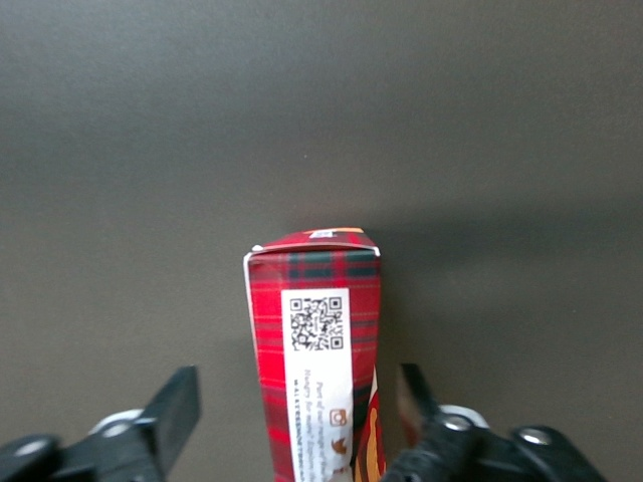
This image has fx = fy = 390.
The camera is 8 inches above the work surface.
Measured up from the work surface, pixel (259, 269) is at 4 inches.
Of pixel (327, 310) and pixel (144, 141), pixel (327, 310) is higher.
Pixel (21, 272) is 0 inches above the work surface.
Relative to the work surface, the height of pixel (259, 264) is 4 inches.
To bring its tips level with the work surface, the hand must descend 2 inches.
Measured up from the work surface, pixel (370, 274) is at 4 inches.
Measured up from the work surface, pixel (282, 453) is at 4 inches.
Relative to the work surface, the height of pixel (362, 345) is 4 inches.
